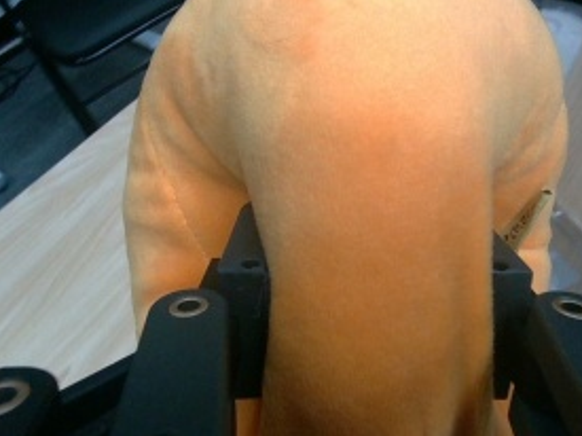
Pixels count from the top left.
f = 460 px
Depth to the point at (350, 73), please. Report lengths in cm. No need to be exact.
7 cm
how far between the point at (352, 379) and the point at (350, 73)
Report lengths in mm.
49 mm
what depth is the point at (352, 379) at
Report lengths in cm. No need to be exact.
7 cm
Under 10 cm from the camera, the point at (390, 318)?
yep
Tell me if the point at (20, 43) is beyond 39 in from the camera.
yep
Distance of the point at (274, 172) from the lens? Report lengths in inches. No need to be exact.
3 in
